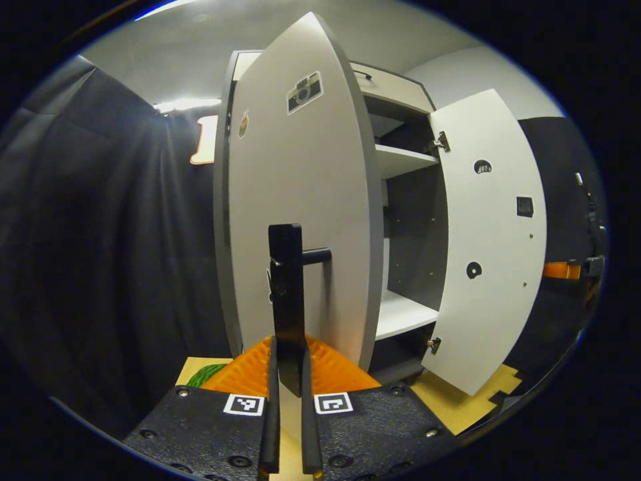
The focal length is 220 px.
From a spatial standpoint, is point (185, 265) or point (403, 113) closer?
point (403, 113)

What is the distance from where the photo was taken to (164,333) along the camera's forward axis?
55.6 centimetres

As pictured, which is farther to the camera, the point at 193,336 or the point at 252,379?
the point at 193,336

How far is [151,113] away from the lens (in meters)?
0.52

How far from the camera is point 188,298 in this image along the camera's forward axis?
62.8 cm

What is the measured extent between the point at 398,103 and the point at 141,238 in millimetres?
839

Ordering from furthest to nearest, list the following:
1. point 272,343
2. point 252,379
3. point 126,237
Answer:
1. point 126,237
2. point 272,343
3. point 252,379

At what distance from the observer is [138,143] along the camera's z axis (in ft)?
1.65

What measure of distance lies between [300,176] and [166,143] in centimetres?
82.0

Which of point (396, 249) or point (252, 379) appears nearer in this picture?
point (252, 379)

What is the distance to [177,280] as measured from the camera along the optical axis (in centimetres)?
61.8

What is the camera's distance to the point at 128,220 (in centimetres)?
49.9

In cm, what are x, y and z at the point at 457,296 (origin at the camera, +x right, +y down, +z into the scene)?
(24.4, 10.7, 30.5)

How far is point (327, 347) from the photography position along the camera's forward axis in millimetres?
111

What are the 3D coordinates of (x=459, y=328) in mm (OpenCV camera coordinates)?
(254, 169, 290)

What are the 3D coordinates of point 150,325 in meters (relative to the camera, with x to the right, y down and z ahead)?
(-0.584, 0.344, 0.517)

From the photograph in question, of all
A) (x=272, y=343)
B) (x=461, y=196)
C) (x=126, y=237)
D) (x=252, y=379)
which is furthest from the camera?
(x=126, y=237)

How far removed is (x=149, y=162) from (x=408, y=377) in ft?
3.60

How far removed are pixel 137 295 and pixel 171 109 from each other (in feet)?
2.83

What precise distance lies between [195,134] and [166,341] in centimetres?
91.2

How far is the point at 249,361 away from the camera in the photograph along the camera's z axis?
0.09 metres

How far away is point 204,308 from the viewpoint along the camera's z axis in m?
0.64

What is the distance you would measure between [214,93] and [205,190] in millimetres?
524
